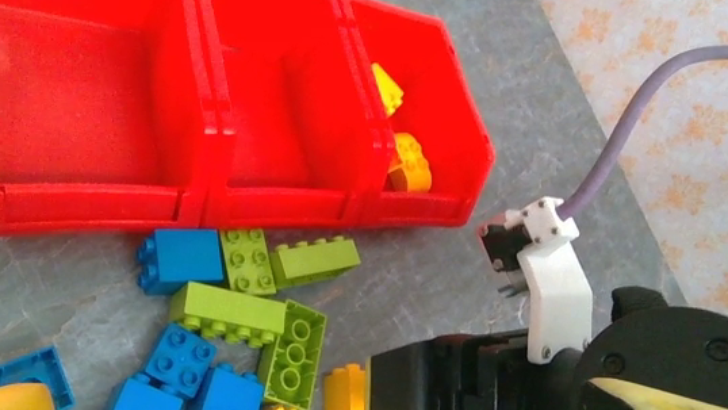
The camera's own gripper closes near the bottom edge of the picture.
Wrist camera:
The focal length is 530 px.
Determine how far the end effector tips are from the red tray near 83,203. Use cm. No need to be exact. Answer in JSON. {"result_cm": 22}
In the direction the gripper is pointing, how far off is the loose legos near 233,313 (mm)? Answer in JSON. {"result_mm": 184}
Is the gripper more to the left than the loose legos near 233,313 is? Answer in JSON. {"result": false}
